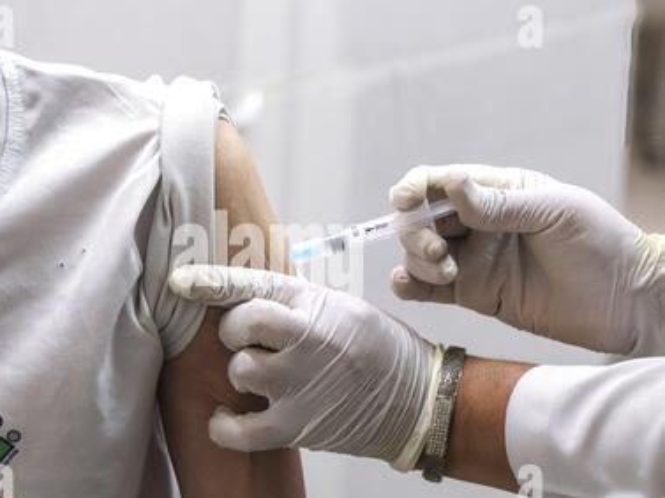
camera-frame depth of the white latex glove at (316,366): 75.9 cm.
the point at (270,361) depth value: 74.5 cm.
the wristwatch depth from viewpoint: 76.8 cm.
